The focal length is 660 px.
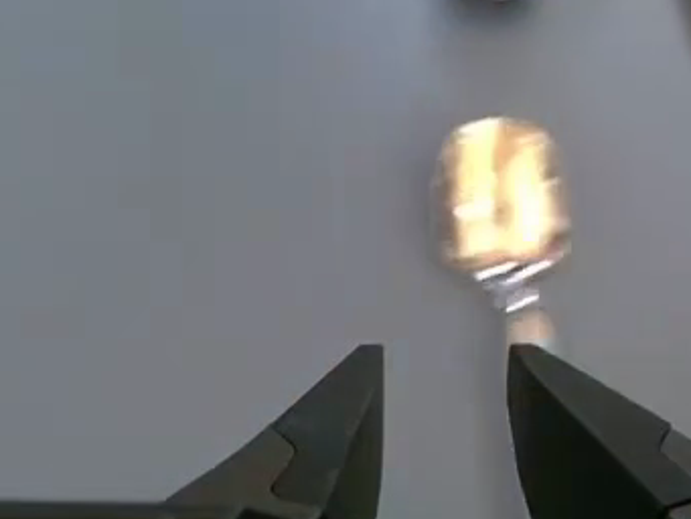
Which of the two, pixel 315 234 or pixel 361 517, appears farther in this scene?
pixel 315 234

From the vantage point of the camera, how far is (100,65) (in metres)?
0.228

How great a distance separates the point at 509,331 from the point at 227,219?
0.093 metres

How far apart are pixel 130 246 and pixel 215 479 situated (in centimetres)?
14.5

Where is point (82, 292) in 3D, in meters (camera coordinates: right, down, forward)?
(-0.073, 0.009, 0.188)

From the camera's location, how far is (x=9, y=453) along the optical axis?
16.5 centimetres

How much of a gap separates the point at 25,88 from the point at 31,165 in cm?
3.2

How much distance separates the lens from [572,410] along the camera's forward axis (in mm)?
78

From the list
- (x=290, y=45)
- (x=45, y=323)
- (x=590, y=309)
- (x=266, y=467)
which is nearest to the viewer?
(x=266, y=467)

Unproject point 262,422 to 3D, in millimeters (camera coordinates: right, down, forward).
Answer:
(-22, 43, 176)

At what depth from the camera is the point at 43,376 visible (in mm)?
175

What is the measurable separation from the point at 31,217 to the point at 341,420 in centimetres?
15.5

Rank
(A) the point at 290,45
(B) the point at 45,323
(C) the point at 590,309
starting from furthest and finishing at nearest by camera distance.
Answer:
(A) the point at 290,45 → (C) the point at 590,309 → (B) the point at 45,323

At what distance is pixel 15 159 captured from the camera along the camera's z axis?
8.13 inches

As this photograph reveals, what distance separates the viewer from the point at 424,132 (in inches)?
9.16

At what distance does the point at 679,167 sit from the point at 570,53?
0.064 meters

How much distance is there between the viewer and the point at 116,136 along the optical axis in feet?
0.705

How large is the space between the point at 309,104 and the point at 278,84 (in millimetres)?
14

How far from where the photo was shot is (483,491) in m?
0.174

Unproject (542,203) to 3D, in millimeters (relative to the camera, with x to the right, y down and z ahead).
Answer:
(63, -18, 205)

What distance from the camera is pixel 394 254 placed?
0.678 feet

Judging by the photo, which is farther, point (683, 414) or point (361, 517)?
point (683, 414)

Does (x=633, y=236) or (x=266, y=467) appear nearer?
(x=266, y=467)
